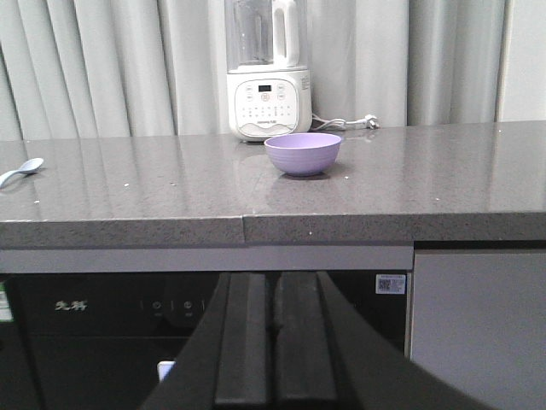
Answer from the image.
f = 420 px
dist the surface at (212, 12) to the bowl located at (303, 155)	25 inches
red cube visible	no
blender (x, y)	(265, 73)
